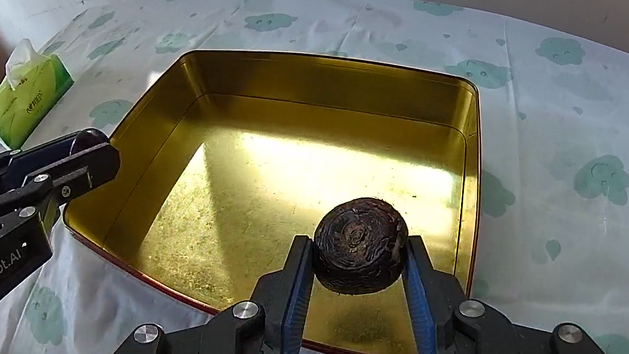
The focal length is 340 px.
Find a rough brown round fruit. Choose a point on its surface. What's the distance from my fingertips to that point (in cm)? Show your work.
Where the fingertips would meet: at (360, 252), depth ≈ 12.9 cm
Rough brown round fruit: at (360, 238), depth ≈ 11.1 cm
Forward = object depth - fingertip depth = 11.1 - 12.9 = -1.8 cm
Right of the fingertips ≈ 0.0 cm
Down from the fingertips ≈ -1.0 cm
Distance = √(forward² + right² + down²) = √((-1.8)² + 0.0² + (-1.0)²) = 2.1 cm
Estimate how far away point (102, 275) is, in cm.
17.5
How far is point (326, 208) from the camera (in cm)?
21.1
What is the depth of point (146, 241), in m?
0.19
